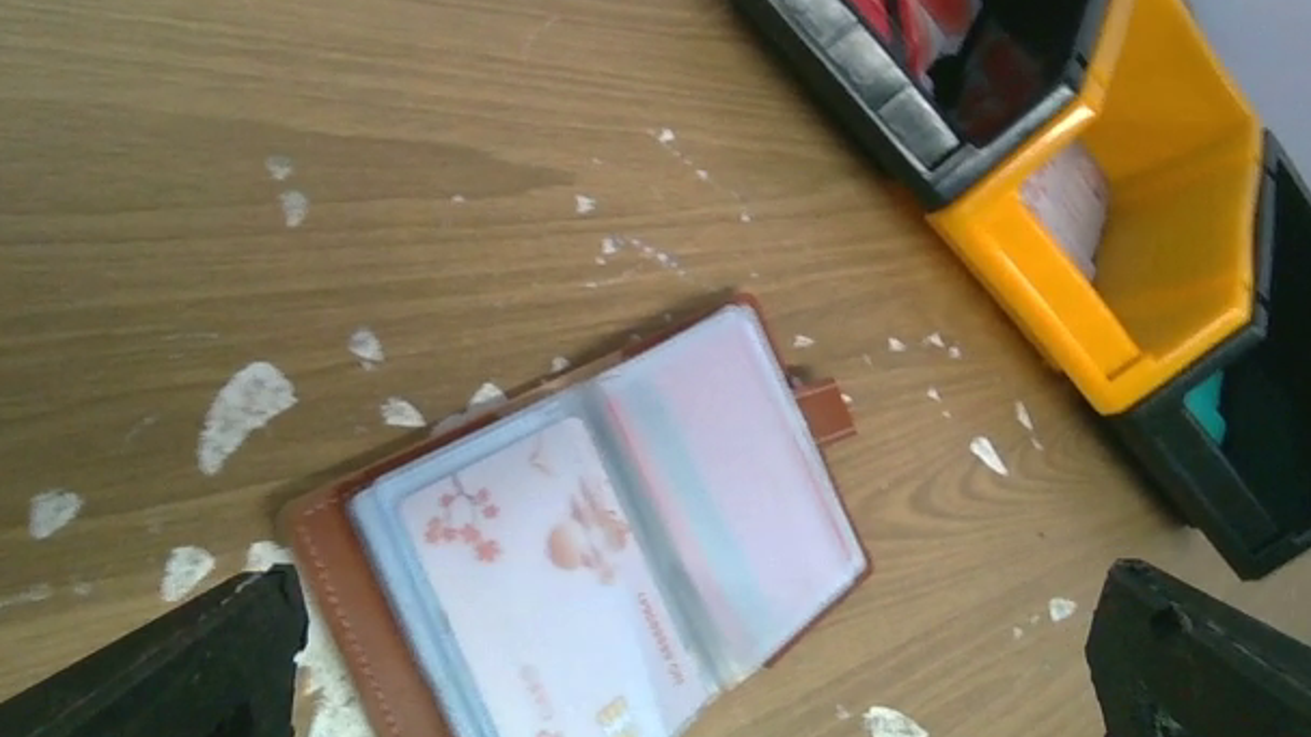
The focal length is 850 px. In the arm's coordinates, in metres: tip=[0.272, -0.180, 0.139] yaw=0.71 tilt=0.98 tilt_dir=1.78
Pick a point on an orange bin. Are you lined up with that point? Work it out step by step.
Orange bin: pixel (1161, 119)
Spot straight below the gripper: (369, 634)
Offset right in the image: about 0.348 m
Offset up in the image: about 0.244 m
Image right, in the arm's axes = (cos(yaw), sin(yaw)) = (cos(0.71), sin(0.71)) = (0.758, 0.652)
Image up, in the arm's axes = (-sin(yaw), cos(yaw)) = (-0.652, 0.758)
Move = offset right * image right + offset up * image up = 0.348 * (0.758, 0.652) + 0.244 * (-0.652, 0.758) = (0.105, 0.412) m
New position = tip + move = (0.272, -0.180) + (0.105, 0.412) = (0.377, 0.232) m
Length of the move = sqrt(0.105^2 + 0.412^2) = 0.425 m
Lined up (within 0.02 m)? 0.425 >= 0.02, so no
